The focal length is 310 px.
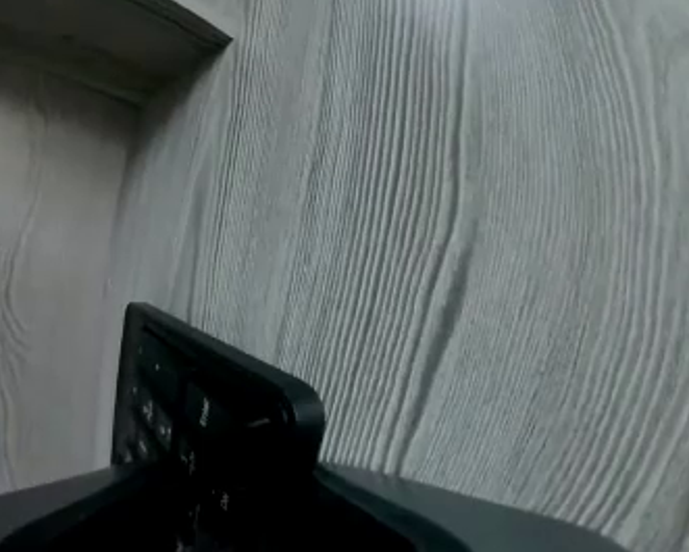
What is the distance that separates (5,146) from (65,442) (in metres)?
0.258

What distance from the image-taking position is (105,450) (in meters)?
0.195

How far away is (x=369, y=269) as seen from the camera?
0.099m

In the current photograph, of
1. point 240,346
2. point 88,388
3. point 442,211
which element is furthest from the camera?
point 88,388

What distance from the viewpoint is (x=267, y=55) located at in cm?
13.5

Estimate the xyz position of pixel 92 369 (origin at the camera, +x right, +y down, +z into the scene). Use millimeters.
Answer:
(-213, 81, 205)

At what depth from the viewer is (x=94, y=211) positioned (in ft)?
0.656

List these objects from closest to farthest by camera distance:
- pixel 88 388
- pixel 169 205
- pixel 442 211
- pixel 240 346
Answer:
pixel 442 211 → pixel 240 346 → pixel 169 205 → pixel 88 388

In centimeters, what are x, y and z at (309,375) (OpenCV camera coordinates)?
(-1.1, 3.4, 10.5)

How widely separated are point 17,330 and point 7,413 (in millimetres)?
74

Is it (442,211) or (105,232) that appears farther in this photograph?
(105,232)

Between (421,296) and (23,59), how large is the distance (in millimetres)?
295

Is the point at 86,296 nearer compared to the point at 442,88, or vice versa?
the point at 442,88

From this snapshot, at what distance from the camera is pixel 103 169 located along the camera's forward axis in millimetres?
202

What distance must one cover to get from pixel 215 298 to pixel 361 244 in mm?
75

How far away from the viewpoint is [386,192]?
0.325 feet

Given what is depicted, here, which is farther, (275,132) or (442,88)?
(275,132)

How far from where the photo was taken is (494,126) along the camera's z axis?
8.4 centimetres

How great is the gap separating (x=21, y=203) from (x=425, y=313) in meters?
0.266

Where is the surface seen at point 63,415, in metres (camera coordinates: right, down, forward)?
(-0.234, 0.121, 0.182)

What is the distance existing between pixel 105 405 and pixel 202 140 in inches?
8.92

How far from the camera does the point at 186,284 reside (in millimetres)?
149

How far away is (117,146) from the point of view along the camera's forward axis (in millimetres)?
210
